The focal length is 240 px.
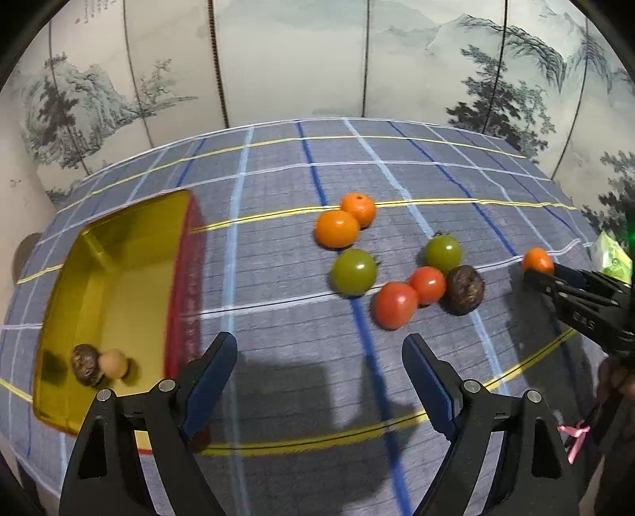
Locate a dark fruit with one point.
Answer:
(86, 363)

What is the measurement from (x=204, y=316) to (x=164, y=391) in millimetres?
127

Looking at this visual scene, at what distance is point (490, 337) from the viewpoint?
16.5 centimetres

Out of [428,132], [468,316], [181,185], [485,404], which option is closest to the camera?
[485,404]

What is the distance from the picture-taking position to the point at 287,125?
17.69 inches

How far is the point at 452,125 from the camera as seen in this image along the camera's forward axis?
0.710 meters

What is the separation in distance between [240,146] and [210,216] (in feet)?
0.675

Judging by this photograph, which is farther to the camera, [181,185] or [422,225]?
[181,185]

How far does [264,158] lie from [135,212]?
0.697 feet

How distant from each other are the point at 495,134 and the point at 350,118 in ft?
2.267

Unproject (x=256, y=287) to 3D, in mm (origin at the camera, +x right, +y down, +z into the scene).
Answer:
(-52, 16, 201)

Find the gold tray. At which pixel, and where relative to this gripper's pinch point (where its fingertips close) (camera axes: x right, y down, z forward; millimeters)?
(119,286), offset (-214, -15, 67)

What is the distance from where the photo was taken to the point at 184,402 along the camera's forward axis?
0.200 ft

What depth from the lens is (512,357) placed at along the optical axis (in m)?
0.151

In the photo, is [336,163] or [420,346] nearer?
[420,346]

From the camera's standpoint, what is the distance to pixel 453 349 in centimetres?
16.2

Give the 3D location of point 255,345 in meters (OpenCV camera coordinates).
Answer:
(-0.046, 0.057, 0.169)

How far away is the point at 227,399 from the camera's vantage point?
0.469ft

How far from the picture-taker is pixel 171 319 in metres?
0.128
